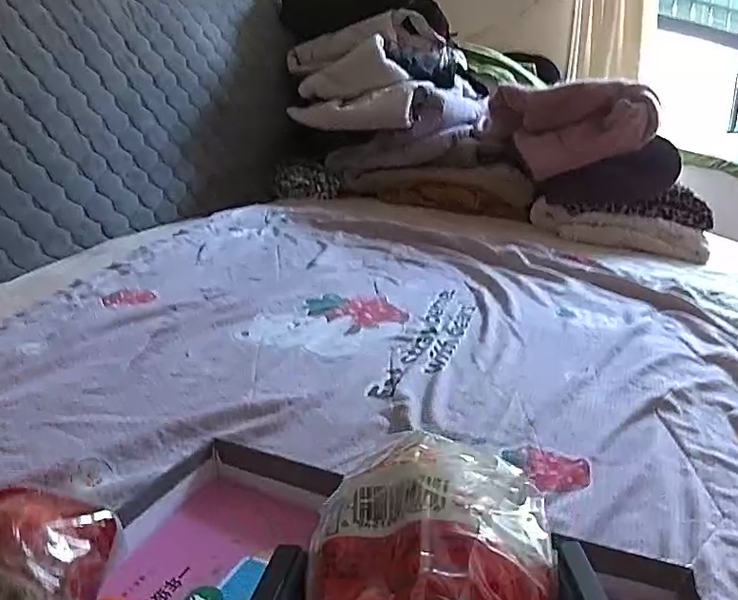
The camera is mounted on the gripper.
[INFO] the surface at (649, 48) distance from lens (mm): 2198
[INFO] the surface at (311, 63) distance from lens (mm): 1352
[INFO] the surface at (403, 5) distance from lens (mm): 1320
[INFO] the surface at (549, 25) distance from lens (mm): 2398
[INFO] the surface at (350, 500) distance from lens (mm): 110
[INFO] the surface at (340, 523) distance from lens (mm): 106
